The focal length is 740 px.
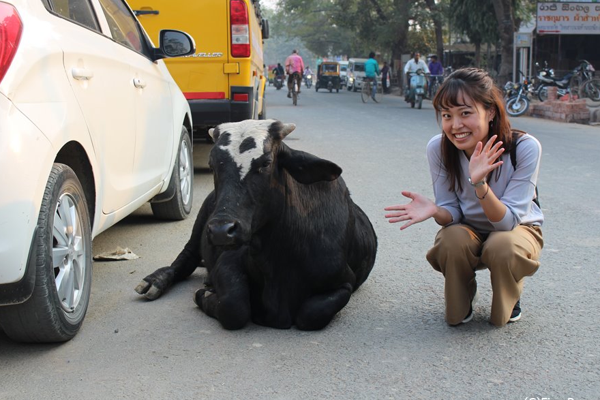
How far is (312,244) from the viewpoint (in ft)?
12.9

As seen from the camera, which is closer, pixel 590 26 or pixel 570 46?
pixel 590 26

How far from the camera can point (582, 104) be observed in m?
18.6

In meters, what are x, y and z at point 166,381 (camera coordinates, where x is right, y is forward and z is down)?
(-0.58, 3.24, 0.79)

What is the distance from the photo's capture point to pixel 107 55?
14.9 ft

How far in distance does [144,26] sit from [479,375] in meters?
7.20

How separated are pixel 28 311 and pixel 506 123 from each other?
8.12 feet

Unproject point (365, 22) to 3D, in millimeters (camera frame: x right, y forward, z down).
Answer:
(4182, 47824, -11384)

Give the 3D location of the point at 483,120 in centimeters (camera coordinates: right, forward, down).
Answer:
(92, 374, -40)

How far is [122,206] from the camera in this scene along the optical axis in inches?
186

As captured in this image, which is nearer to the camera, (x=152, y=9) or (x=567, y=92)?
(x=152, y=9)

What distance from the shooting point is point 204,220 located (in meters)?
4.77

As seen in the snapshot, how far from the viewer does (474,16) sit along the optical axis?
32250 mm

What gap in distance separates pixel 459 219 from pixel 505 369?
0.97 metres

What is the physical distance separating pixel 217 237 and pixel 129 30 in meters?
2.87

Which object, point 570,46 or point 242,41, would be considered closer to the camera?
point 242,41

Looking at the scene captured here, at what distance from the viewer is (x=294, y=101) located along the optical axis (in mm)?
27390

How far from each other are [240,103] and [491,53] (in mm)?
34014

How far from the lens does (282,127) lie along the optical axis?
3.87 metres

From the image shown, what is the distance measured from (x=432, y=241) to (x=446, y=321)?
2.10 meters

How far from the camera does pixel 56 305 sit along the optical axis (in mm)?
3403

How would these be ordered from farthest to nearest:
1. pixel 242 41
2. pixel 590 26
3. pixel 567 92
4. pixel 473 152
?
pixel 590 26 → pixel 567 92 → pixel 242 41 → pixel 473 152

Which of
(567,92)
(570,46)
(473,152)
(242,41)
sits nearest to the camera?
(473,152)
